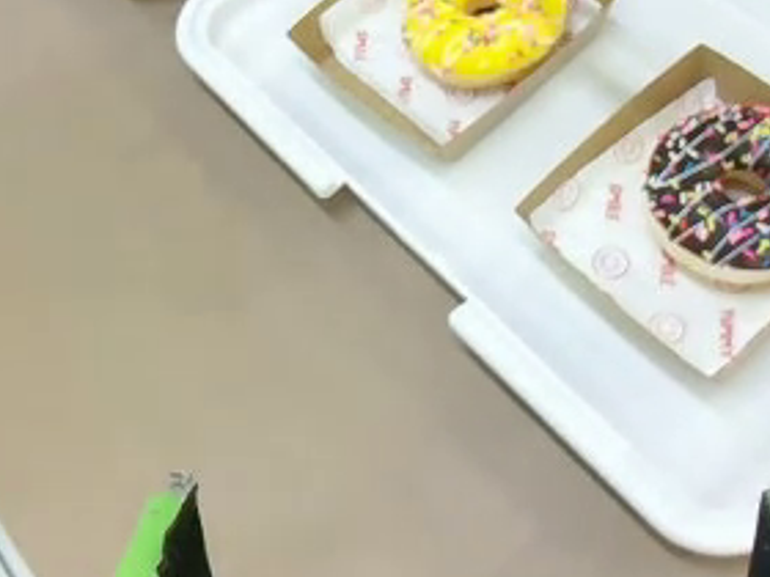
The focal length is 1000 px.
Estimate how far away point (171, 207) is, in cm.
55.7
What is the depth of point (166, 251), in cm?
54.4
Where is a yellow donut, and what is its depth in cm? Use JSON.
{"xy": [488, 12], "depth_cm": 55.4}
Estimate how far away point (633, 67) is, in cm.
54.2
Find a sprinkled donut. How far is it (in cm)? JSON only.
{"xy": [738, 185], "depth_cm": 45.8}
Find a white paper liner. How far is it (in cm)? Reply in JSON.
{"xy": [592, 221], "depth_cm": 50.0}
